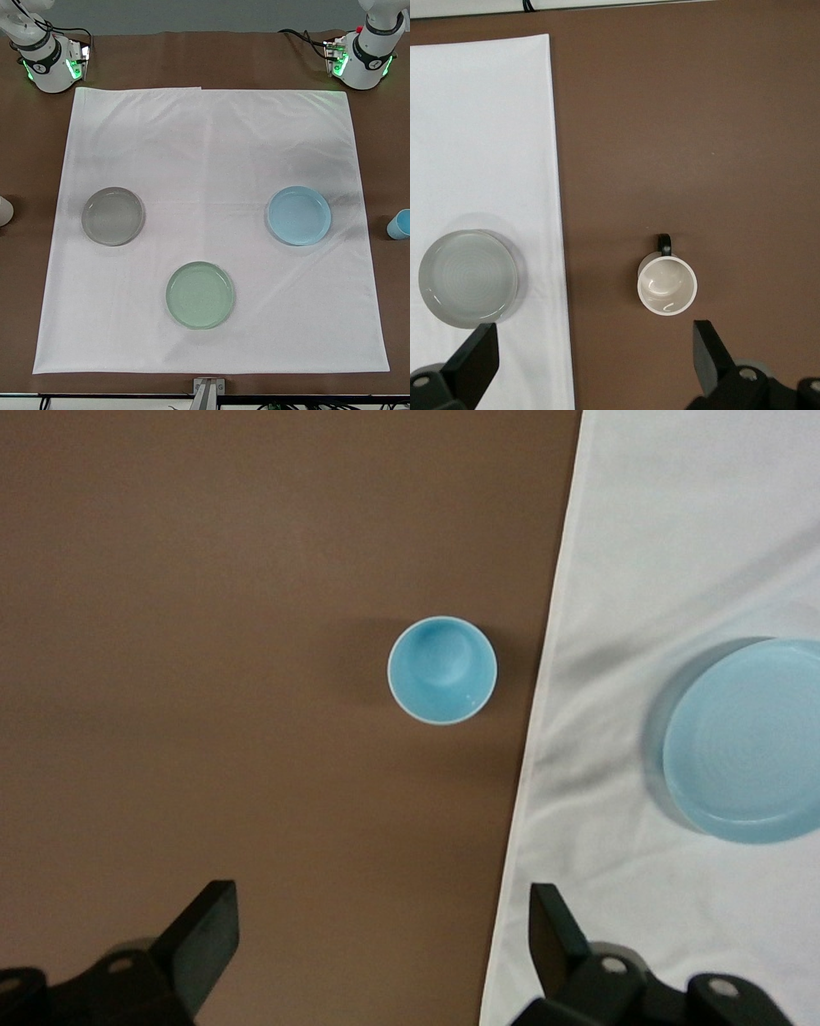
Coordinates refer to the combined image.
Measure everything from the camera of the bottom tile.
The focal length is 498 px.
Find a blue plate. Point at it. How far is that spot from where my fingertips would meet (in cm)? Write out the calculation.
Where the fingertips would meet: at (382, 911), depth ≈ 16.4 cm
Blue plate: at (756, 739), depth ≈ 43.2 cm
Forward = object depth - fingertip depth = 43.2 - 16.4 = 26.8 cm
Right of the fingertips ≈ 31.1 cm
Down from the fingertips ≈ -4.9 cm
Total distance = √(forward² + right² + down²) = √(26.8² + 31.1² + (-4.9)²) = 41.3 cm
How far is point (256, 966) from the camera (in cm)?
51.7
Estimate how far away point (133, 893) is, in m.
0.498
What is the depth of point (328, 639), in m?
0.428
